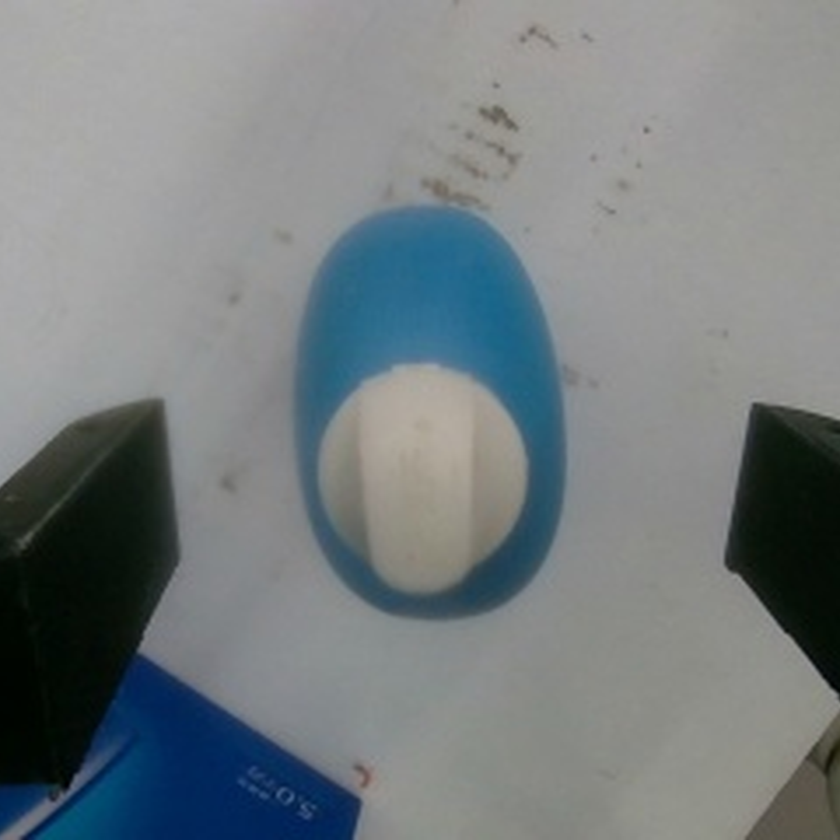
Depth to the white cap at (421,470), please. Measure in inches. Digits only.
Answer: 4.3
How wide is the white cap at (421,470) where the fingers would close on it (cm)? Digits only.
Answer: 3.1
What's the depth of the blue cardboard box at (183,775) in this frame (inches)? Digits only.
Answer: 10.8
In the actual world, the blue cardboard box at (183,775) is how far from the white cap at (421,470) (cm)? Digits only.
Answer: 21.9
